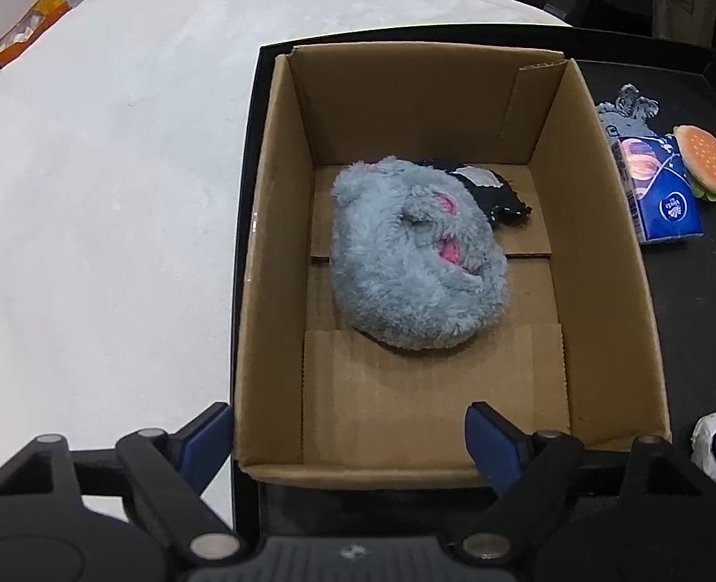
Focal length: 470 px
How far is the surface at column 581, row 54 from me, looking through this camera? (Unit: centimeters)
It's about 32 cm away.

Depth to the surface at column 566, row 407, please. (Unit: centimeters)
The surface at column 566, row 407 sits about 22 cm away.

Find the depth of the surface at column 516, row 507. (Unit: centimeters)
7 cm.

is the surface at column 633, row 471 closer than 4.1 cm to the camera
Nope

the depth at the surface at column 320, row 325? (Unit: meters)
I'd say 0.25 m.

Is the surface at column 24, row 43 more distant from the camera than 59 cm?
Yep

